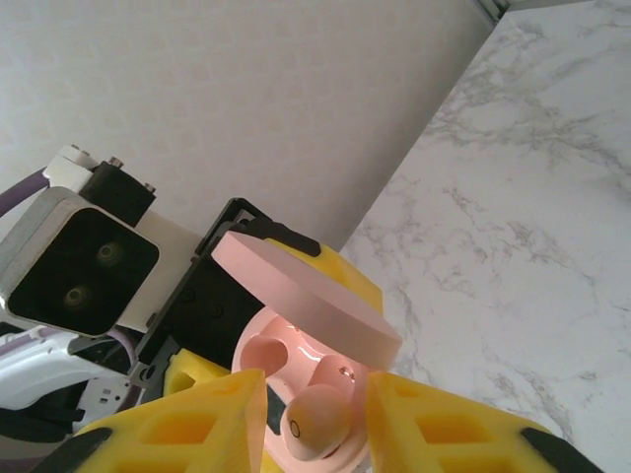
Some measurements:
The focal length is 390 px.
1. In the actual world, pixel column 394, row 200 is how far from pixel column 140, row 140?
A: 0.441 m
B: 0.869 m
A
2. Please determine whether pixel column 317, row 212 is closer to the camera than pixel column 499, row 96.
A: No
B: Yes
A
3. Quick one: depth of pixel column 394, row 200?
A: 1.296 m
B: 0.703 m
B
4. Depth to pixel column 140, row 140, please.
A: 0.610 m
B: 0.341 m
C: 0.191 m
A
